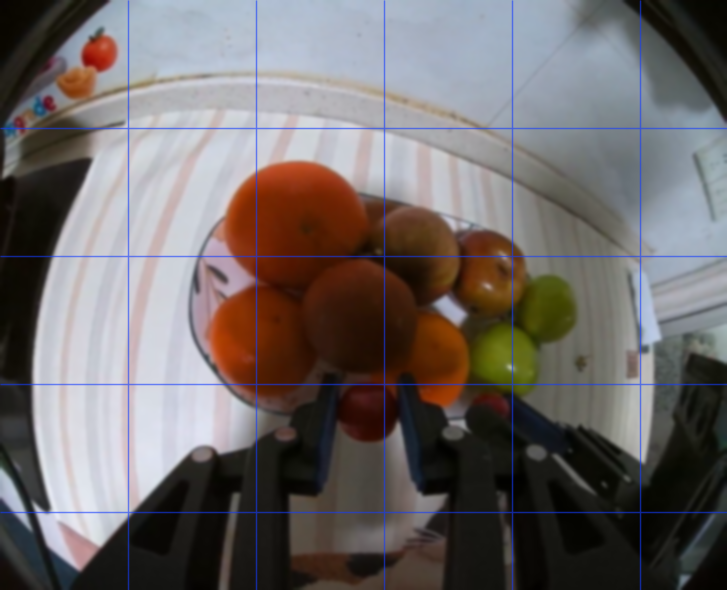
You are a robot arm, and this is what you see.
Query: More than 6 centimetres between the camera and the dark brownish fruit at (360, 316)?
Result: yes
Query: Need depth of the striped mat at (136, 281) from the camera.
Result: 16.2 centimetres
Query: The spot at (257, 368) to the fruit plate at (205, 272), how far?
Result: 7.8 centimetres
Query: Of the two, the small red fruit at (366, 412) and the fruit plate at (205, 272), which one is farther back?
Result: the fruit plate
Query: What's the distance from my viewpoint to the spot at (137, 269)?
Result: 16.4 centimetres
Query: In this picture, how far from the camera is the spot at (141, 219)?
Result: 17.0 centimetres
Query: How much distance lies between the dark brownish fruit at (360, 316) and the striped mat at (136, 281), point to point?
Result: 18.4 centimetres
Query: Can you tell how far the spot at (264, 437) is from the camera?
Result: 7.3 centimetres
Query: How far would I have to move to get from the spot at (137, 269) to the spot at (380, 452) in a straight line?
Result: 23.6 centimetres
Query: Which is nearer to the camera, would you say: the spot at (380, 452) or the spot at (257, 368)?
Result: the spot at (257, 368)
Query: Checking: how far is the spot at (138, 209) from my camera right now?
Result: 17.1 centimetres
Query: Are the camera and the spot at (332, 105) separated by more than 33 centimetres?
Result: no
